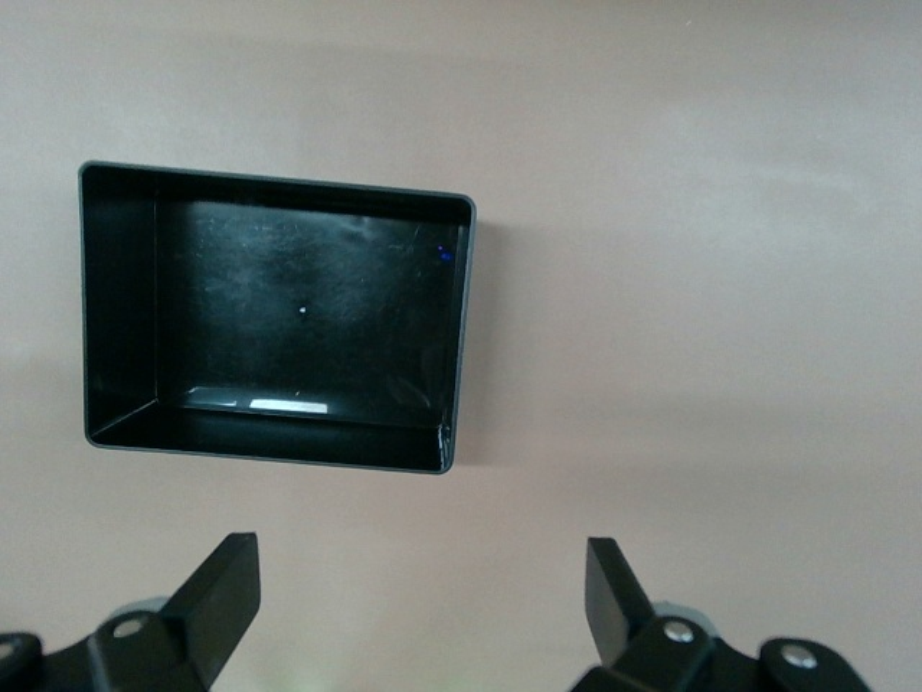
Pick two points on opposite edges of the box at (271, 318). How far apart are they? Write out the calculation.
Physical size: about 32.7 cm
Edges: (84, 302), (461, 336)
Size in the image = sqrt((461 - 84)^2 + (336 - 302)^2) = 379 px
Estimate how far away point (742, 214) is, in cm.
55.8
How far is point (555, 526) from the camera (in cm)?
60.5
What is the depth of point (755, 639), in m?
0.628
